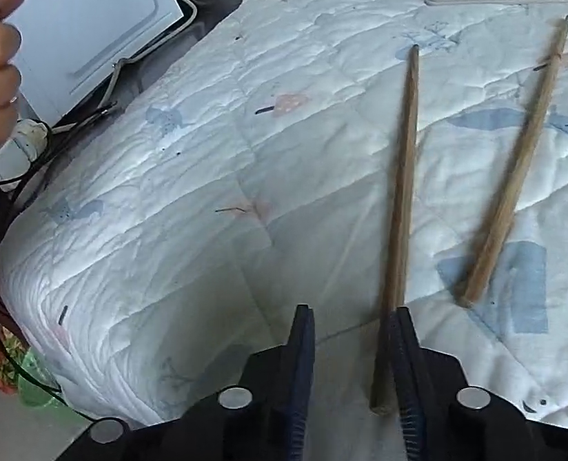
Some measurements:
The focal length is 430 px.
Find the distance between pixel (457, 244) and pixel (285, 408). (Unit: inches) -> Best guess: 4.0 inches.
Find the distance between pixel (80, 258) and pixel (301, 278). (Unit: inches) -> Best guess: 6.4 inches.
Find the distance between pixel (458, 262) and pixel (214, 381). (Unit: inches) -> Best guess: 4.0 inches.
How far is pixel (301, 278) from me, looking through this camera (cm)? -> Somewhere near 17.2 centimeters.
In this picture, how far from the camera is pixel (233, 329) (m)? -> Roughly 0.168 meters from the viewpoint.
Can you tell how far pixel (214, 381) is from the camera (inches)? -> It's about 6.1 inches away.
